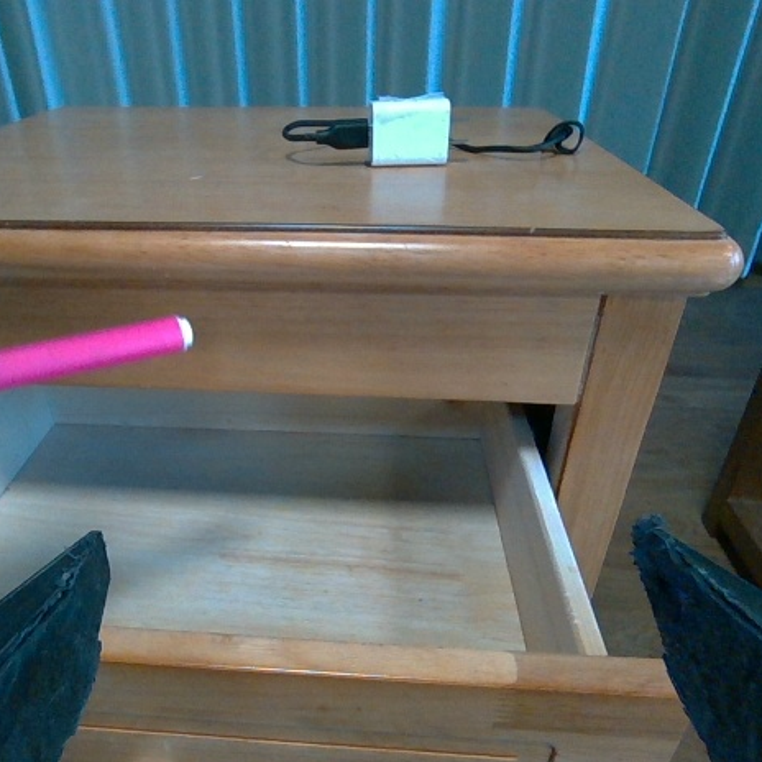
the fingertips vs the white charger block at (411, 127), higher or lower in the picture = Lower
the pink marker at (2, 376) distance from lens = 191mm
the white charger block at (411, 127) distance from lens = 384mm
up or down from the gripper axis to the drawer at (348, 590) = Down
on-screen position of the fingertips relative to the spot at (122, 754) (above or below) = Above
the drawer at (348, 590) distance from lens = 384mm
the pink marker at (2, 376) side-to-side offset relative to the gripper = Left: 99mm
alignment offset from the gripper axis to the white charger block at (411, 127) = Right: 50mm, then up: 18mm
